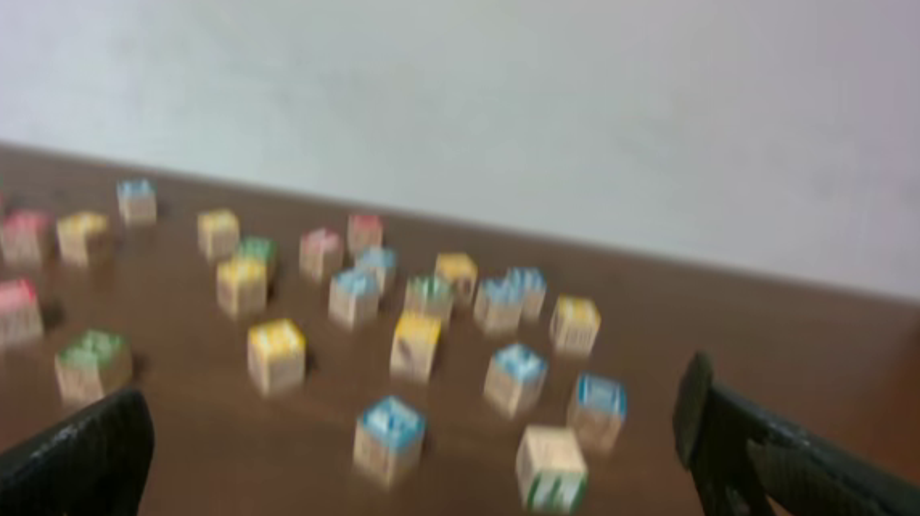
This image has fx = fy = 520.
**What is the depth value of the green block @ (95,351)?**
12.5 inches.

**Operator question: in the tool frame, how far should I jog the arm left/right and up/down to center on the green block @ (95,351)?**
Go 7.7 inches left and 4.8 inches down.

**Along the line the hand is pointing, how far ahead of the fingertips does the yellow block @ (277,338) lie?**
Around 8.7 inches to go.

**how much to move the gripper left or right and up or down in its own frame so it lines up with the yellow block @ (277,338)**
Move 3.6 inches left and 5.2 inches down.

